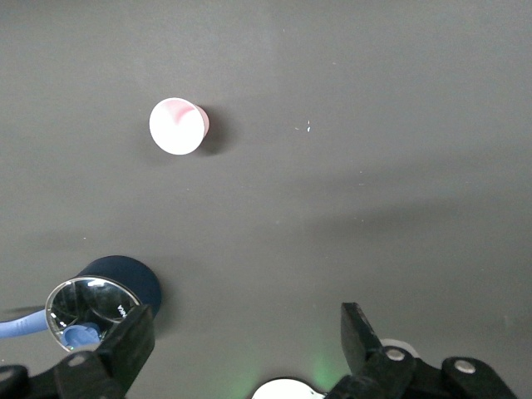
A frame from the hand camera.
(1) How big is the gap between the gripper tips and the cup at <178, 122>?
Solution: Around 41.4 centimeters
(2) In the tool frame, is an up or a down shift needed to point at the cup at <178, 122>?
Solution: Up
